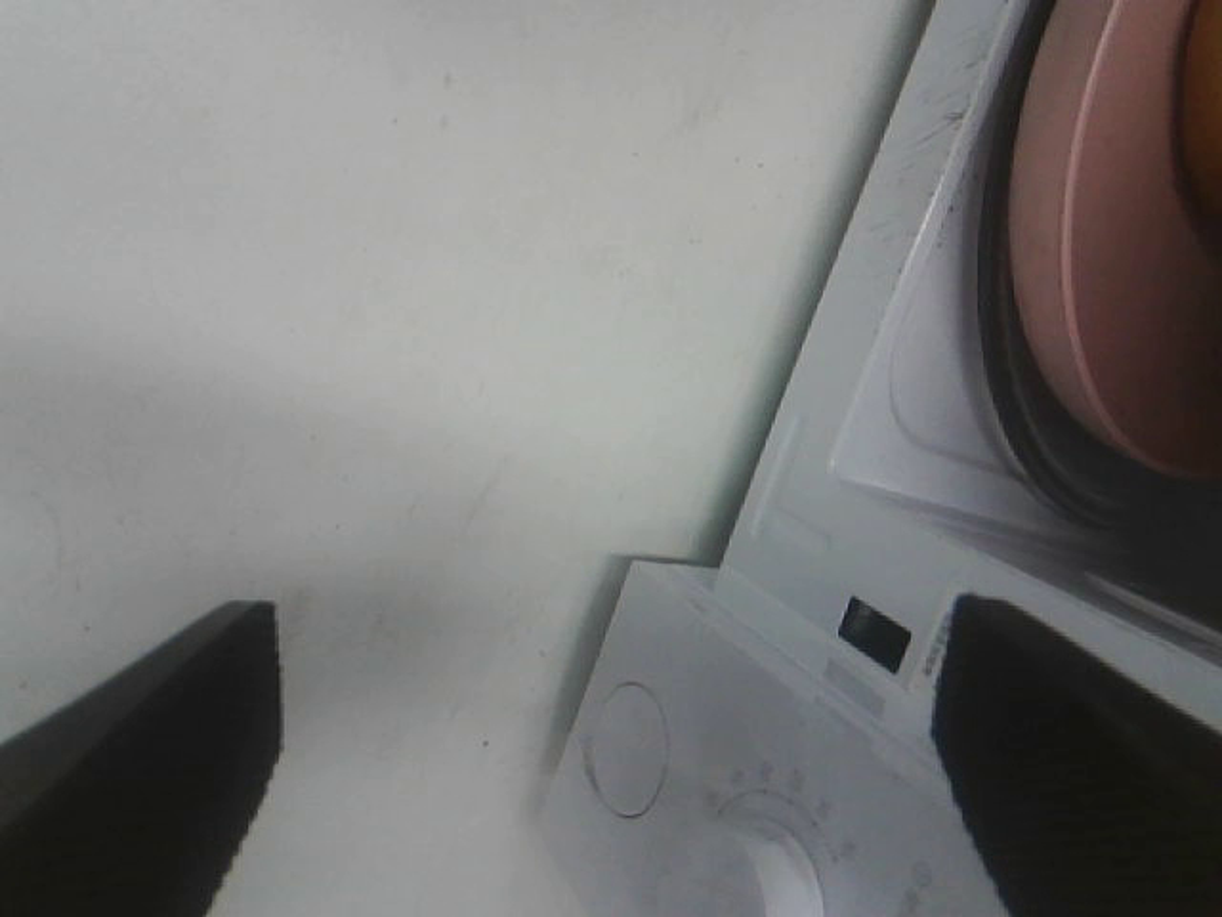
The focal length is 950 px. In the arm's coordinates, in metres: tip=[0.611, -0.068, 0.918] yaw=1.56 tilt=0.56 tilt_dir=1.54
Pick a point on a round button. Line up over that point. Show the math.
Round button: pixel (631, 746)
Spot straight below the gripper: (274, 356)
Error right in the image ≈ 0.069 m
Error up in the image ≈ -0.109 m
Image right, in the arm's axes = (cos(yaw), sin(yaw)) = (cos(1.56), sin(1.56)) = (0.011, 1.000)
Image up, in the arm's axes = (-sin(yaw), cos(yaw)) = (-1.000, 0.011)
Move = error right × image right + error up × image up = 0.069 × (0.011, 1.000) + (-0.109) × (-1.000, 0.011) = (0.110, 0.068) m
Target = tip + move = (0.611, -0.068) + (0.110, 0.068) = (0.721, 0.000) m
Length of the move = √(0.110² + 0.068²) = 0.129 m
Lined up before moving (within 0.02 m)? 0.129 ≥ 0.02, so no
